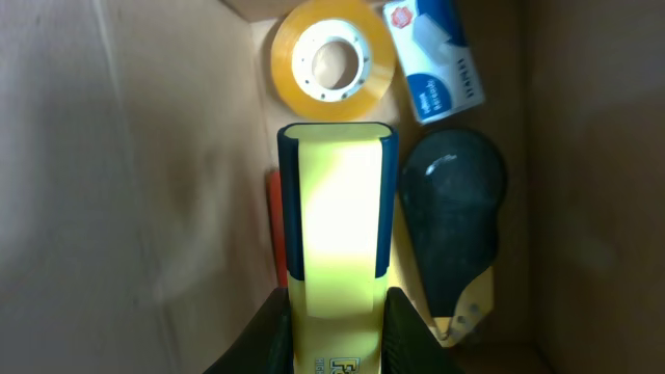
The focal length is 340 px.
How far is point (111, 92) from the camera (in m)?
0.074
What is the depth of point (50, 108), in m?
0.076
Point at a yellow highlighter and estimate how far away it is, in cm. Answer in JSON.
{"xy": [338, 157], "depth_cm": 6.3}
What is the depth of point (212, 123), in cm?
11.8
